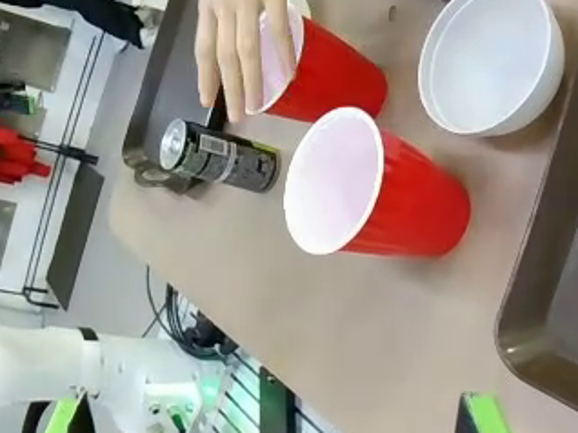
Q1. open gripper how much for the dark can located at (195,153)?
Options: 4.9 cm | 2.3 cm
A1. 4.9 cm

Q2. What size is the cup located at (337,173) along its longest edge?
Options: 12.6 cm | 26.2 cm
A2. 12.6 cm

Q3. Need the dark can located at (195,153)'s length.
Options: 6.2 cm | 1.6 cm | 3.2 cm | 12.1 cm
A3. 12.1 cm

